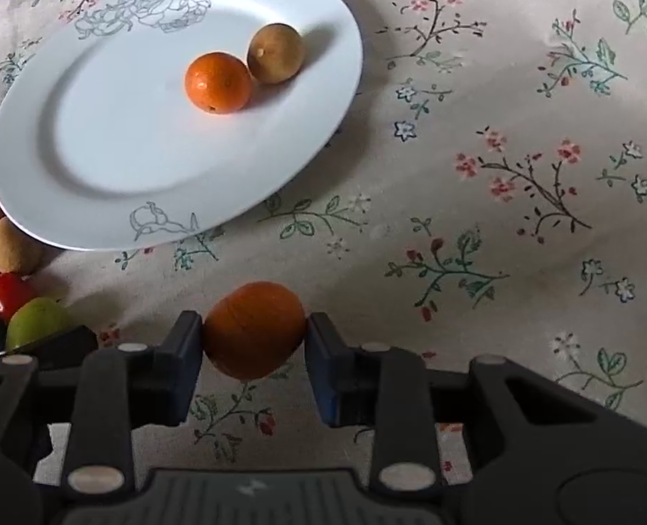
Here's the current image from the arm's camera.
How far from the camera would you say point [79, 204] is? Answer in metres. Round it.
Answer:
0.22 m
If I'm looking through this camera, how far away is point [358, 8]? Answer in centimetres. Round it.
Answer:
27 cm
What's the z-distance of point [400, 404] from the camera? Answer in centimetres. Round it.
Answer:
8 cm
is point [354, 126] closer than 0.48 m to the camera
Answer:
Yes
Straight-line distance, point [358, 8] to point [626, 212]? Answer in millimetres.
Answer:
178 mm
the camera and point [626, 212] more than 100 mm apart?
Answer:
Yes
